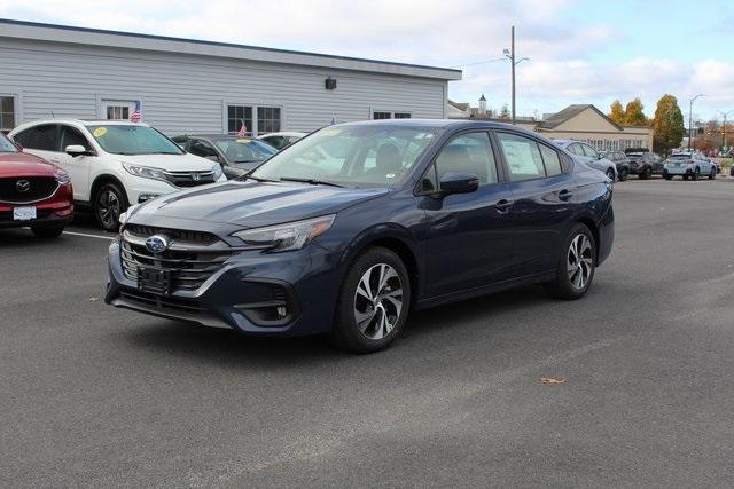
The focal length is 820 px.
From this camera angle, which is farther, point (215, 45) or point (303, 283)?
point (215, 45)

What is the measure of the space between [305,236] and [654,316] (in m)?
3.41

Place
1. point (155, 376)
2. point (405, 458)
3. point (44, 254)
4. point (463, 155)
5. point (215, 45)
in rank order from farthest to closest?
1. point (215, 45)
2. point (44, 254)
3. point (463, 155)
4. point (155, 376)
5. point (405, 458)

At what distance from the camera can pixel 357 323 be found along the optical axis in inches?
210

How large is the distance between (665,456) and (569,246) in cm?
364

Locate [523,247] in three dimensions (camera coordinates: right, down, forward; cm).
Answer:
(128, 3, 673)

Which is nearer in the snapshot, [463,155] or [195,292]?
[195,292]

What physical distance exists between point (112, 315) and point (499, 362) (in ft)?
10.0

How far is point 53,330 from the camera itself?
5.97m

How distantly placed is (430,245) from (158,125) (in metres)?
17.0

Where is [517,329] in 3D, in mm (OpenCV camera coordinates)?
(1167, 657, 6355)

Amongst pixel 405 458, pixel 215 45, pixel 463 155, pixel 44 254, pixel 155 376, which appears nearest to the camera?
pixel 405 458

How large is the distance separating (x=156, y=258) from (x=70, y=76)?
1585 centimetres

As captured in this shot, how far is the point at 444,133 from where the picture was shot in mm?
6266

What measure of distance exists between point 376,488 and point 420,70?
2610cm

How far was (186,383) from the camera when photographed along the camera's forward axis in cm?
479

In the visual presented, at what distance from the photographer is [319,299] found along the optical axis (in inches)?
199

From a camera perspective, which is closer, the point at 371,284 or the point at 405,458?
the point at 405,458

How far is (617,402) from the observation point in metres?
4.63

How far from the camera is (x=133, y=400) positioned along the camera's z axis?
176 inches

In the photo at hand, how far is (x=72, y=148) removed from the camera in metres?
11.9

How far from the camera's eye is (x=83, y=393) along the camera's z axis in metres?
4.59

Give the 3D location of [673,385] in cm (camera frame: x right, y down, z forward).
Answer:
(186, 86, 498)
